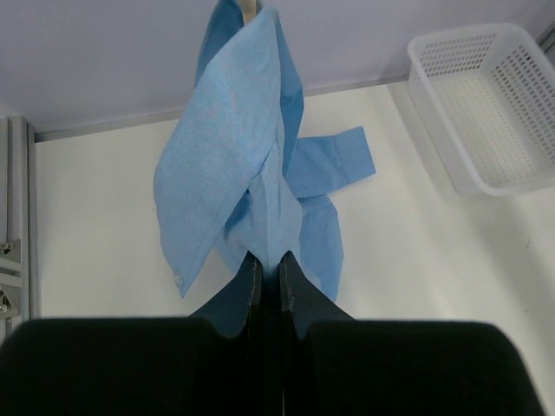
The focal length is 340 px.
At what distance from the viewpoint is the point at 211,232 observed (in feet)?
0.551

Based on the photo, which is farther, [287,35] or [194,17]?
[287,35]

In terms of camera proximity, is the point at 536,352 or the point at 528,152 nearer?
the point at 536,352

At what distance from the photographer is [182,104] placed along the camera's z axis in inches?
27.27

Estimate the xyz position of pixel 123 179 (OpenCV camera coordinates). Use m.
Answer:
(-0.292, -0.059, 0.634)

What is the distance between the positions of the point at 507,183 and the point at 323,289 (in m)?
0.441

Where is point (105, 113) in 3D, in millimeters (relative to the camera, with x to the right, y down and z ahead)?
(-343, -194, 664)

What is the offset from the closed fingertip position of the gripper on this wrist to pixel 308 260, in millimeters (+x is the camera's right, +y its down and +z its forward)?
(52, 65, 431)

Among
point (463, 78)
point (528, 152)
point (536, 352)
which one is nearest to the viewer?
point (536, 352)

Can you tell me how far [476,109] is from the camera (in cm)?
73.3

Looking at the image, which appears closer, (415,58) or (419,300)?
(419,300)

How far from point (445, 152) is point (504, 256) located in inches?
8.68

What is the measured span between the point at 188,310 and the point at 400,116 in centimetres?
57.1

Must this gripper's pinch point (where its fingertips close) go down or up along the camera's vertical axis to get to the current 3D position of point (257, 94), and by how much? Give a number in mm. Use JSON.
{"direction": "up", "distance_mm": 72}

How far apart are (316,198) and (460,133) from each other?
1.155 feet

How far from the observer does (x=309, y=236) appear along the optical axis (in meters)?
0.595

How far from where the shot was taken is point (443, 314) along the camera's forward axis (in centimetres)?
57.3

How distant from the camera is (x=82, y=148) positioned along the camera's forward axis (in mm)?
654

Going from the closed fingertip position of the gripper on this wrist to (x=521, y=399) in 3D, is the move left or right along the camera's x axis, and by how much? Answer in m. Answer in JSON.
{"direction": "right", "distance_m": 0.023}

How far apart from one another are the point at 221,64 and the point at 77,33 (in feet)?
1.574

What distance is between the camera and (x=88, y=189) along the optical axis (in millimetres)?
623

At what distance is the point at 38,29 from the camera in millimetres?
472

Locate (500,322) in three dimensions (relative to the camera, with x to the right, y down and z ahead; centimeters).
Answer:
(38.0, 19.1, 57.2)

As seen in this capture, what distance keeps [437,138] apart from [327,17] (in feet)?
1.017

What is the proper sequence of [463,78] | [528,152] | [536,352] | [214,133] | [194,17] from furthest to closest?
[463,78] > [528,152] > [536,352] > [194,17] > [214,133]

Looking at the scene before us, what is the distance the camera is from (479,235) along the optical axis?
62.9 centimetres

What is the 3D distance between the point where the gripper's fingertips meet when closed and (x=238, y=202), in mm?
30
